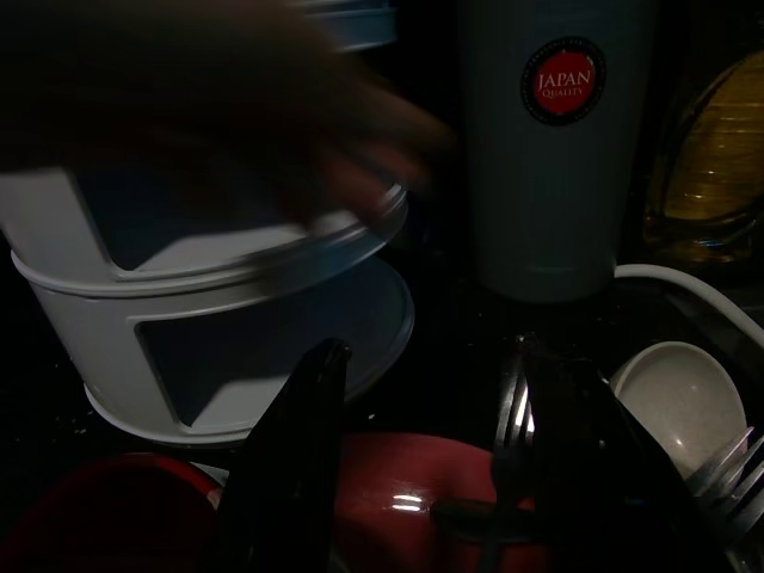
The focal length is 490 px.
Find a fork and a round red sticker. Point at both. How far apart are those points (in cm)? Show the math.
Fork: pixel (709, 484), depth ≈ 20.6 cm
Round red sticker: pixel (564, 76), depth ≈ 26.8 cm
Gap in the image plane ≈ 20.4 cm
Depth gap = 26.8 − 20.6 = 6.2 cm
Total distance = √(gap in the image plane² + depth gap²) = √(20.4² + 6.2²) = 21.3 cm
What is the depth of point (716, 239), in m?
0.40
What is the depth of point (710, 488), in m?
0.20
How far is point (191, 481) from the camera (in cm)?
13.6
